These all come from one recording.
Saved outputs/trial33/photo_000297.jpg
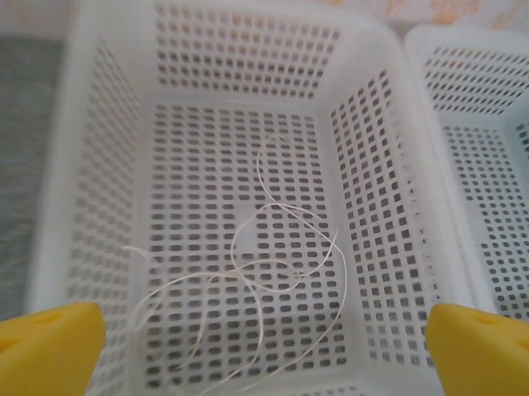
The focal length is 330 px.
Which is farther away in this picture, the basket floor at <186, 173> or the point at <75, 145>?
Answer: Between the basket floor at <186, 173> and the point at <75, 145>, the greater distance from the camera belongs to the basket floor at <186, 173>.
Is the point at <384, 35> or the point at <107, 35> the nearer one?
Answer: Between the point at <107, 35> and the point at <384, 35>, the nearer to the camera turns out to be the point at <107, 35>.
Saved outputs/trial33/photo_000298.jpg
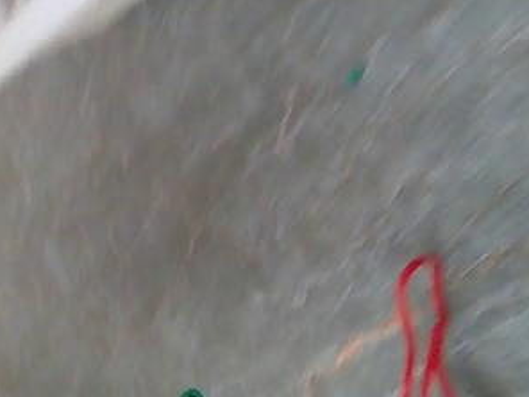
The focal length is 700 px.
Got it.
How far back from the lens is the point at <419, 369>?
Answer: Measured from the camera, the point at <419, 369> is 26.8 cm away.
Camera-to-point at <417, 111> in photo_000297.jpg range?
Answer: The point at <417, 111> in photo_000297.jpg sits 26.7 cm from the camera.
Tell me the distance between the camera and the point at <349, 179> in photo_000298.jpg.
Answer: The camera is separated from the point at <349, 179> in photo_000298.jpg by 27.2 cm.
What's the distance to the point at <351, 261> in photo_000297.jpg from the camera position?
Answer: The estimated depth of the point at <351, 261> in photo_000297.jpg from the camera is 30.8 cm.
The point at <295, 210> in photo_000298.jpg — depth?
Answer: The camera is separated from the point at <295, 210> in photo_000298.jpg by 29.9 cm.
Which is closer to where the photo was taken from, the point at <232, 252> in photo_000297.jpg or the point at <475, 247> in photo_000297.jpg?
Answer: Between the point at <232, 252> in photo_000297.jpg and the point at <475, 247> in photo_000297.jpg, the one more in the foreground is the point at <475, 247> in photo_000297.jpg.
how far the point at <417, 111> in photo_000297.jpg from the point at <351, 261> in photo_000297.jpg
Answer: The segment joining the point at <417, 111> in photo_000297.jpg and the point at <351, 261> in photo_000297.jpg has a length of 14.5 cm.
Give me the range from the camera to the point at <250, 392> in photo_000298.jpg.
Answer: From the lens, the point at <250, 392> in photo_000298.jpg is about 35.4 cm away.
